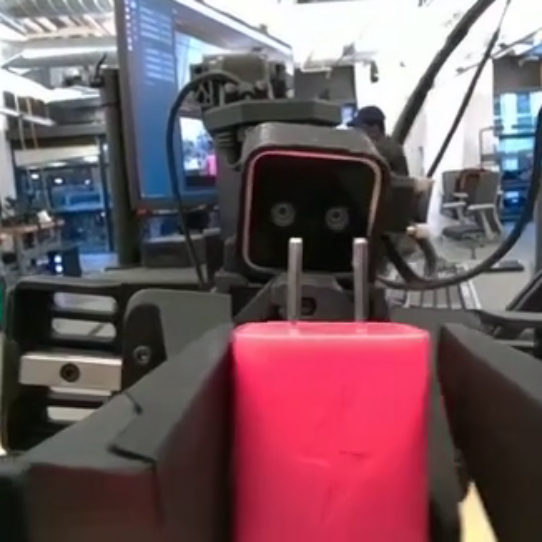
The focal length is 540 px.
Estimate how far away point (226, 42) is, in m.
1.18
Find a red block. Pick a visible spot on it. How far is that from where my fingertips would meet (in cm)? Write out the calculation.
Where the fingertips would meet: at (335, 342), depth ≈ 11.0 cm
Red block: at (331, 378), depth ≈ 8.8 cm
Forward = object depth - fingertip depth = 8.8 - 11.0 = -2.2 cm
Right of the fingertips ≈ -0.3 cm
Down from the fingertips ≈ 0.2 cm
Distance = √(forward² + right² + down²) = √((-2.2)² + (-0.3)² + 0.2²) = 2.2 cm
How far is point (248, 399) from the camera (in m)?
0.09
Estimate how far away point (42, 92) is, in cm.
533.0
